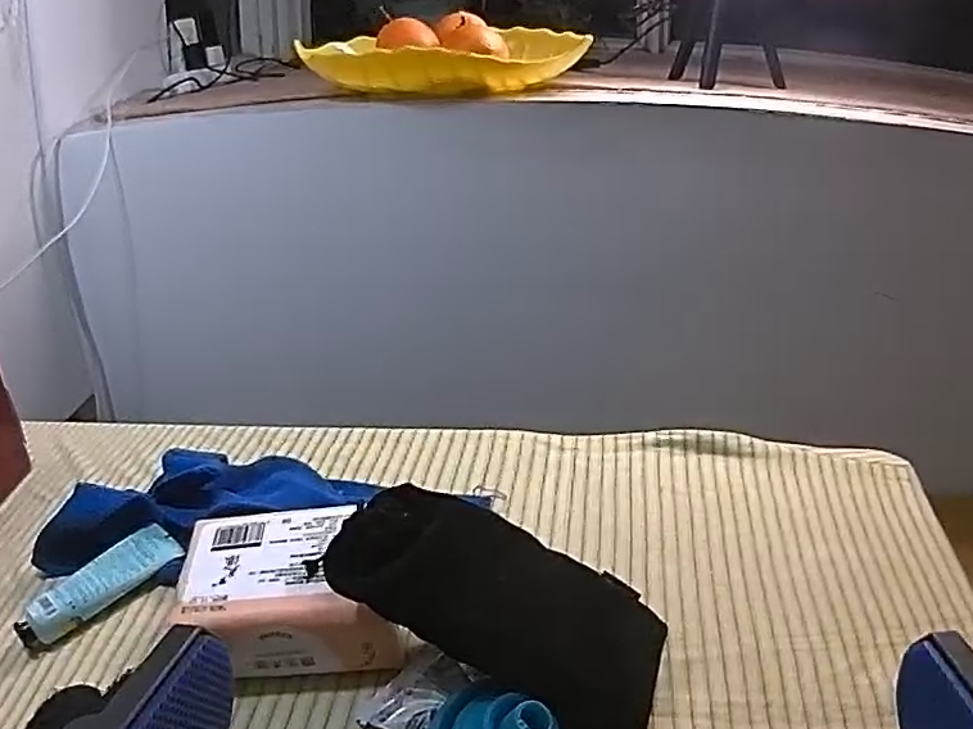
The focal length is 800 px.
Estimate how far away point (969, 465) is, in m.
0.86
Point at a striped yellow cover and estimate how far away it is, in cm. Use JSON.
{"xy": [791, 644], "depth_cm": 37.8}
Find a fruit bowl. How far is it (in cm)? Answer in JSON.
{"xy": [443, 54], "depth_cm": 65.9}
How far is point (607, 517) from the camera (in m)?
0.47
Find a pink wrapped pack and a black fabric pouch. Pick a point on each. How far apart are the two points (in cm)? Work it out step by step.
Pink wrapped pack: pixel (290, 606), depth ≈ 33.2 cm
Black fabric pouch: pixel (520, 616), depth ≈ 32.4 cm
Offset across the image ≈ 10.4 cm
Depth offset = 33.2 - 32.4 = 0.8 cm
Straight-line distance = √(offset across the image² + depth offset²) = √(10.4² + 0.8²) = 10.4 cm
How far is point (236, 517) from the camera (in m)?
0.39
